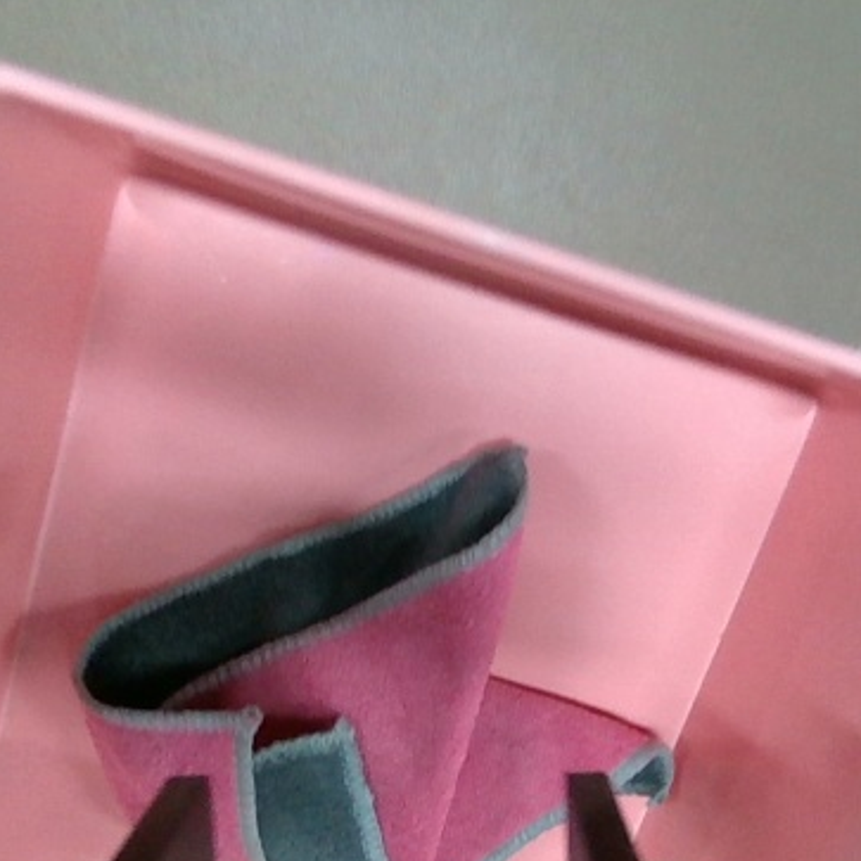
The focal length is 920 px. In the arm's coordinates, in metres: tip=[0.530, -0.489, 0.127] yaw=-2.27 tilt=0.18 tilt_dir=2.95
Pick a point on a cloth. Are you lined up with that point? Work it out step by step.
Cloth: pixel (399, 665)
Where the gripper would land: (375, 558)
Gap right in the image ~ 0.005 m
Gap up in the image ~ -0.027 m
Image right, in the arm's axes = (cos(yaw), sin(yaw)) = (cos(-2.27), sin(-2.27)) = (-0.644, -0.765)
Image up, in the arm's axes = (-sin(yaw), cos(yaw)) = (0.765, -0.644)
Move = gap right * image right + gap up * image up = 0.005 * (-0.644, -0.765) + (-0.027) * (0.765, -0.644) = (-0.024, 0.014) m
New position = tip + move = (0.530, -0.489) + (-0.024, 0.014) = (0.506, -0.475) m
Distance to move = sqrt((-0.024)**2 + 0.014**2) = 0.028 m
Lined up (within 0.02 m)? 0.028 >= 0.02, so no
